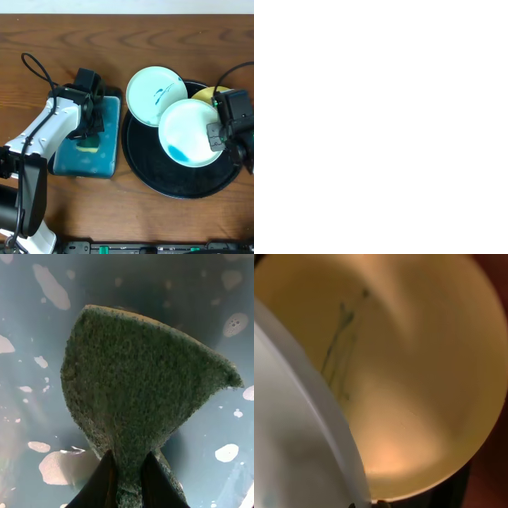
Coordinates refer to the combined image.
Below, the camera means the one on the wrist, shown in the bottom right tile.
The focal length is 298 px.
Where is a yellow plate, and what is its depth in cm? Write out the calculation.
Location: (428, 373)
Endpoints: (328, 384), (493, 288)
Size in the image = sqrt((493 - 328)^2 + (384 - 288)^2) = 191 px
Actual size ≈ 12.4 cm
Depth = focal length * actual size / size in the image = 298 * 12.4 / 191 = 19.3 cm
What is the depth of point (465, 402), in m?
0.20
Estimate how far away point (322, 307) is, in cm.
20.5
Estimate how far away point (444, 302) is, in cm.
20.0
